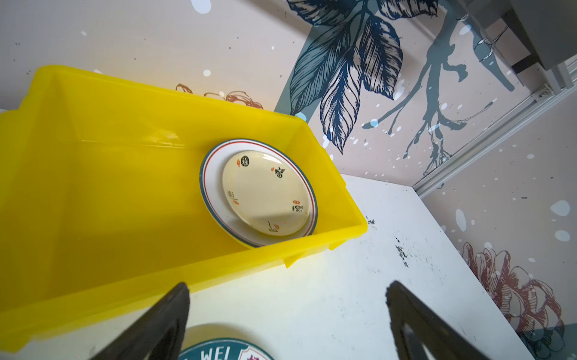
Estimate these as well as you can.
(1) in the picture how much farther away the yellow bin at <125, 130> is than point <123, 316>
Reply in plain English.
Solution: The yellow bin at <125, 130> is farther by 9.1 centimeters.
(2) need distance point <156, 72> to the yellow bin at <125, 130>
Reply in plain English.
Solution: 9.0 centimeters or so.
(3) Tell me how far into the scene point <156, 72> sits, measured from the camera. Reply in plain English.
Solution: The camera is 29.4 centimeters from point <156, 72>.
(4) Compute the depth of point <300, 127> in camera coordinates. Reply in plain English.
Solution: The camera is 41.6 centimeters from point <300, 127>.
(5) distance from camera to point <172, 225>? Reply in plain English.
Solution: 26.4 centimeters from the camera.
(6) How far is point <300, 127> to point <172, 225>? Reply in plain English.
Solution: About 27.8 centimeters, straight-line.
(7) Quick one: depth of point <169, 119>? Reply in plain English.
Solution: That's 29.9 centimeters.
